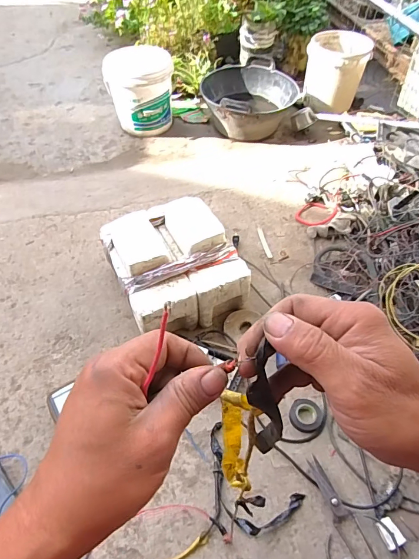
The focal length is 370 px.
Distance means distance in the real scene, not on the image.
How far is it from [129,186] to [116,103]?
0.387 meters

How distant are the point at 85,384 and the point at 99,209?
96.9cm

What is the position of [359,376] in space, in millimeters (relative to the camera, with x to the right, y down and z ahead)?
(82, 53, 203)

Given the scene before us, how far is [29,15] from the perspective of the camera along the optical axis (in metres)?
1.917

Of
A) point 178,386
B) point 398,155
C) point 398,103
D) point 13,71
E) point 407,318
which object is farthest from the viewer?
point 13,71

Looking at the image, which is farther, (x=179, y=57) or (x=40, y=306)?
(x=179, y=57)

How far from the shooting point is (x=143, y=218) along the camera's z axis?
0.840 metres

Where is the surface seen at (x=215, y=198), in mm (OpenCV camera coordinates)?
(19, -248, 1135)

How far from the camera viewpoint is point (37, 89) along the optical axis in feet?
5.194

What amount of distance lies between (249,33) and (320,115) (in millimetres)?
476

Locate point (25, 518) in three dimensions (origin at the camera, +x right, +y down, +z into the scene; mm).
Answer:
(-87, 113, 177)

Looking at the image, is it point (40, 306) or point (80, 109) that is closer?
point (40, 306)

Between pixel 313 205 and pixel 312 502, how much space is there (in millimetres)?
767

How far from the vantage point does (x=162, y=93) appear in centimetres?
129.3

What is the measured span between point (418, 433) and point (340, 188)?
3.317ft

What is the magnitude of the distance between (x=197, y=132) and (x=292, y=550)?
1307mm

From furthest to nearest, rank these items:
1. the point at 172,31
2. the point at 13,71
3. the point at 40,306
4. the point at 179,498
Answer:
the point at 13,71
the point at 172,31
the point at 40,306
the point at 179,498

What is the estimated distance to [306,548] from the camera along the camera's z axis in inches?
23.36

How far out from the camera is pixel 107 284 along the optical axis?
921 millimetres

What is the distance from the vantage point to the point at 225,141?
1.384m

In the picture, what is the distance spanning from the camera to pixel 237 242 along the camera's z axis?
3.327ft

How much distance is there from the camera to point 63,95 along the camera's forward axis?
155.9cm

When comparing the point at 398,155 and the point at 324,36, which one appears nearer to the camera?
the point at 398,155
